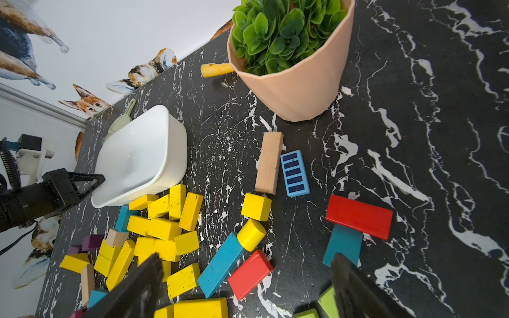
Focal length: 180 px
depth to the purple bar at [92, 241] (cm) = 42.9
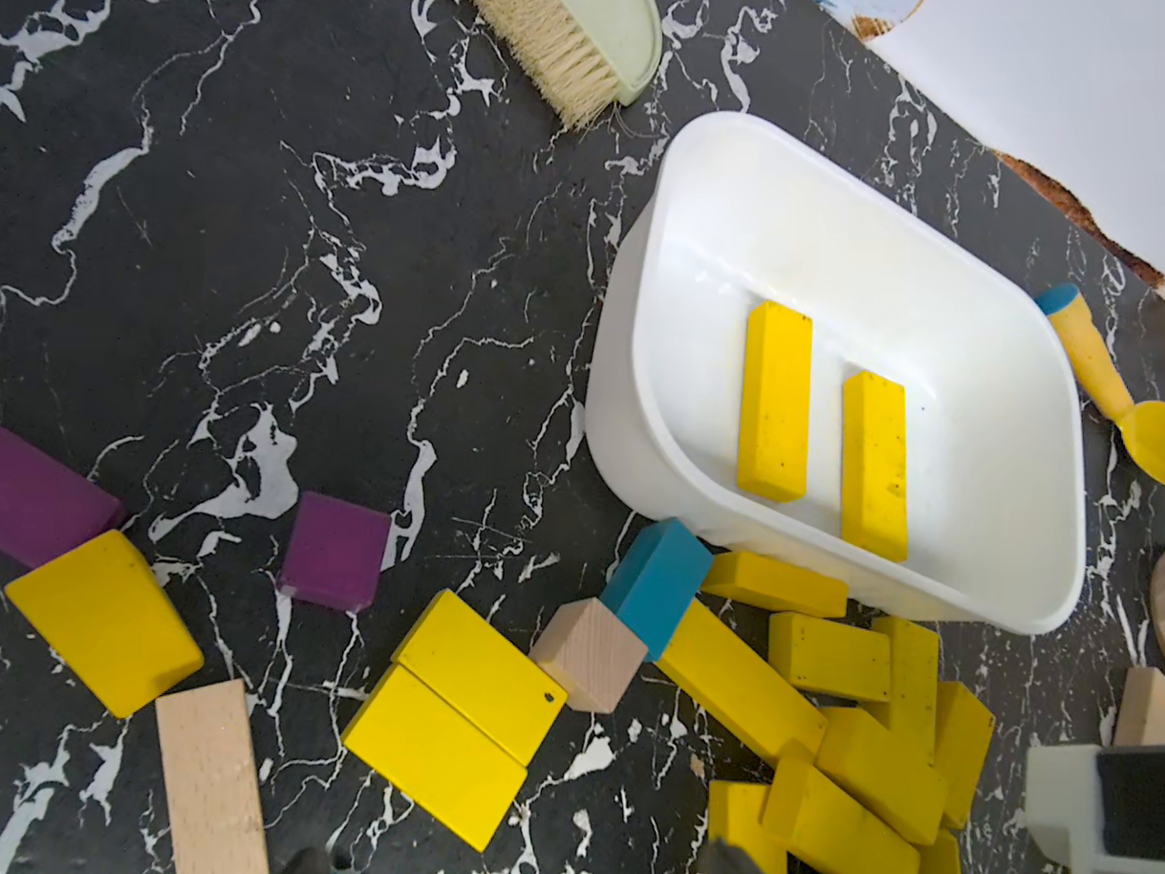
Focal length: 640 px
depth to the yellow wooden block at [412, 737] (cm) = 21.7
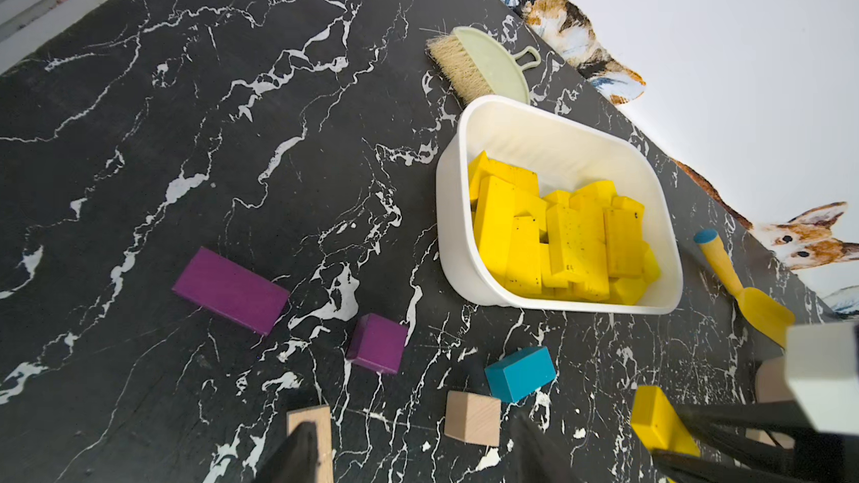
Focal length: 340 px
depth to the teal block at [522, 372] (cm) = 26.5
